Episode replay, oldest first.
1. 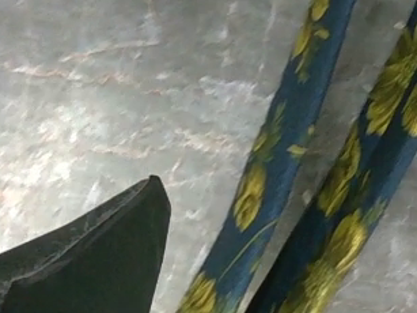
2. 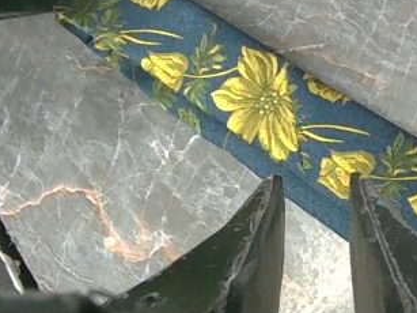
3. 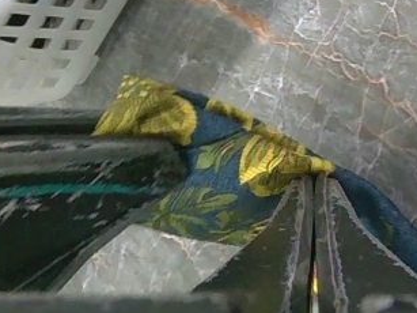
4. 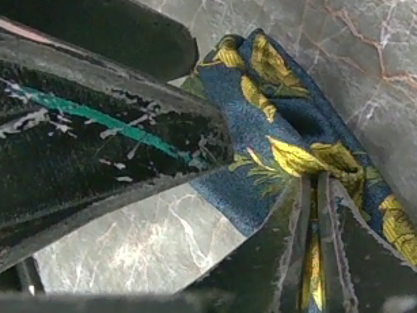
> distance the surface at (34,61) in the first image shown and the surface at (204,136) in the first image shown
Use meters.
0.068 meters
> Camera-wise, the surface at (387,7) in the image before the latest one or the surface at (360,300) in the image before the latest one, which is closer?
The surface at (360,300) in the image before the latest one
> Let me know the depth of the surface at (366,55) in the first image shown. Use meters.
0.214 meters
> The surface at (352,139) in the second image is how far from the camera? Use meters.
0.207 meters
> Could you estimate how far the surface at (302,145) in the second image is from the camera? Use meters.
0.216 meters
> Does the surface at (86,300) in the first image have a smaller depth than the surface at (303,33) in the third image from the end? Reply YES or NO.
YES
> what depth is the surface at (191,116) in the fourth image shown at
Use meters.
0.116 meters
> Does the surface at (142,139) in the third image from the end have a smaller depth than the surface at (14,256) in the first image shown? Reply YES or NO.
NO
